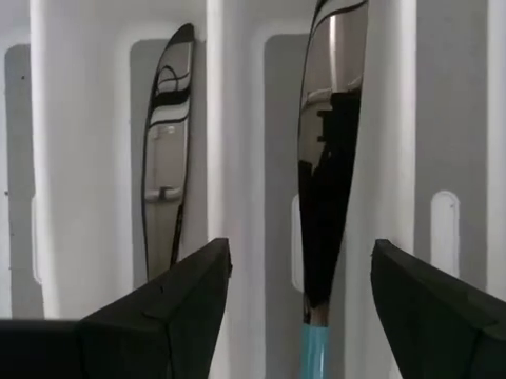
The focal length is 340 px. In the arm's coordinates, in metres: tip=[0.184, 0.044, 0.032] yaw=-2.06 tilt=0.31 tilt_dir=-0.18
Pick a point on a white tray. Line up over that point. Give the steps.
White tray: pixel (235, 125)
Where the gripper would land: (299, 229)
Gap right in the image ≈ -0.024 m
Gap up in the image ≈ 0.041 m
Image right, in the arm's axes = (cos(yaw), sin(yaw)) = (cos(-2.06), sin(-2.06)) = (-0.470, -0.883)
Image up, in the arm's axes = (-sin(yaw), cos(yaw)) = (0.883, -0.470)
Move = gap right * image right + gap up * image up = -0.024 * (-0.470, -0.883) + 0.041 * (0.883, -0.470) = (0.047, 0.002) m
Goal = tip + move = (0.184, 0.044) + (0.047, 0.002) = (0.231, 0.046) m
Length of the move = sqrt(0.047^2 + 0.002^2) = 0.047 m
Lined up already (within 0.02 m)? 0.047 >= 0.02, so no
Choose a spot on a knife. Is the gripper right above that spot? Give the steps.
Knife: pixel (331, 159)
Where the gripper would land: (299, 229)
Gap right in the image ≈ 0.010 m
Gap up in the image ≈ 0.029 m
Image right, in the arm's axes = (cos(yaw), sin(yaw)) = (cos(-2.06), sin(-2.06)) = (-0.470, -0.883)
Image up, in the arm's axes = (-sin(yaw), cos(yaw)) = (0.883, -0.470)
Move = gap right * image right + gap up * image up = 0.010 * (-0.470, -0.883) + 0.029 * (0.883, -0.470) = (0.021, -0.022) m
Goal = tip + move = (0.184, 0.044) + (0.021, -0.022) = (0.205, 0.022) m
Length of the move = sqrt(0.021^2 + (-0.022)^2) = 0.030 m
Lined up (within 0.02 m)? 0.030 >= 0.02, so no
